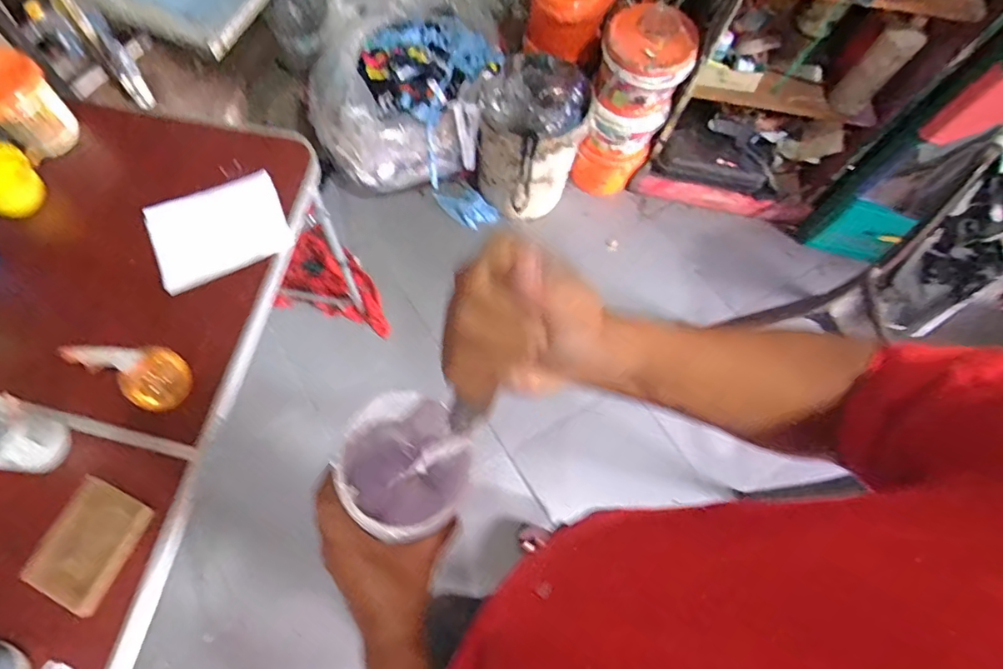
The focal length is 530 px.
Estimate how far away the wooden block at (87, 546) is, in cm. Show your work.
Endpoints: (122, 490), (52, 601)
Actual size ~ 18.0 cm
Size in the image = sqrt((122 - 52)**2 + (601 - 490)**2) = 131 px
Depth = focal length * actual size / size in the image = 530 * 18.0 / 131 = 72.8 cm
